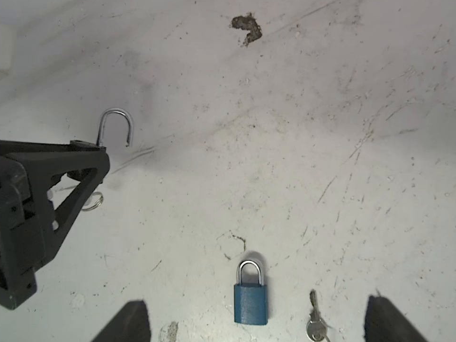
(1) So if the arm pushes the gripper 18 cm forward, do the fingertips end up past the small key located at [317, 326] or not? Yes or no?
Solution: yes
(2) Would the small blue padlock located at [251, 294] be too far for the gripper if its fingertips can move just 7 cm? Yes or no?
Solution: yes
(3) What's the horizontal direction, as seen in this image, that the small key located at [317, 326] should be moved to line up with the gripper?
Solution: left
